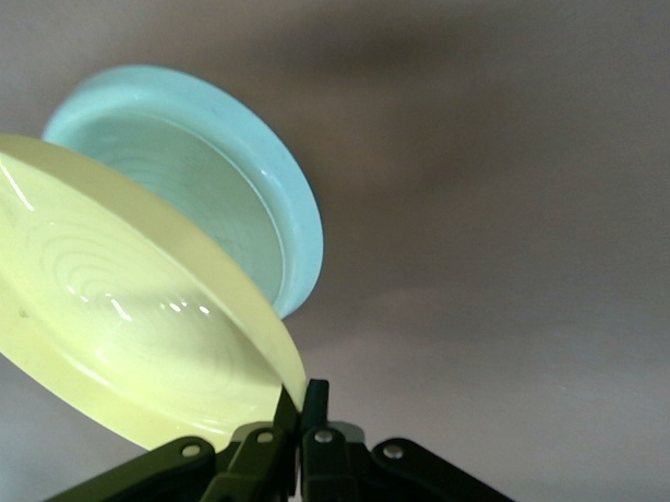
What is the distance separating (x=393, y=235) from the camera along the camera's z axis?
0.752ft

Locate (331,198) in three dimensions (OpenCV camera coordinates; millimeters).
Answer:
(-2, -28, 227)

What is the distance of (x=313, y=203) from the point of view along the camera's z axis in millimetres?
224

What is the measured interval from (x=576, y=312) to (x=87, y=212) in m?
0.23

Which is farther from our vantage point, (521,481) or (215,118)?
(521,481)

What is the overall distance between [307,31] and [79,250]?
0.13 m

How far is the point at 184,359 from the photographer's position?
0.19 metres

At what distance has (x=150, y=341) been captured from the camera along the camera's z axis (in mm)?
188

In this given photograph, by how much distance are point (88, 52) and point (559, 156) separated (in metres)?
0.24

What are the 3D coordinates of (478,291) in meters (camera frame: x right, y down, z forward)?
(0.080, 0.023, 0.234)

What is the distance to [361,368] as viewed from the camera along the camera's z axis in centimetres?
29.0

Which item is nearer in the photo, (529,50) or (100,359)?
(529,50)

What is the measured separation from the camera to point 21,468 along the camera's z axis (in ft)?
1.92

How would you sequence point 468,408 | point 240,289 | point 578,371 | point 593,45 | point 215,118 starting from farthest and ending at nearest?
point 468,408, point 578,371, point 215,118, point 593,45, point 240,289

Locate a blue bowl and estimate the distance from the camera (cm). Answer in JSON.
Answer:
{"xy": [203, 196], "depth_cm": 21.1}

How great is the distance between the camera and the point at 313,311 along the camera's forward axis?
10.79 inches

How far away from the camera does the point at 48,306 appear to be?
0.19 m

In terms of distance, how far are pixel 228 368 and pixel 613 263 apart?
0.19 metres
